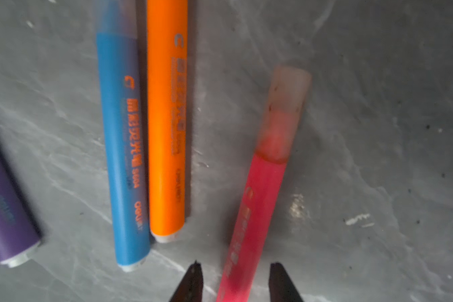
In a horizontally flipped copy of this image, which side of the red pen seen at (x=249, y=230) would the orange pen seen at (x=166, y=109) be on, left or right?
Right
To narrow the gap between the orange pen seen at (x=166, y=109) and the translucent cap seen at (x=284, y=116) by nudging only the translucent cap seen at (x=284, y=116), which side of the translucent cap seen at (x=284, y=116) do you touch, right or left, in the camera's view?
Right
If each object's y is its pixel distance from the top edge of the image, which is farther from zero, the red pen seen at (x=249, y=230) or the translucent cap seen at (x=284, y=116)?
The red pen
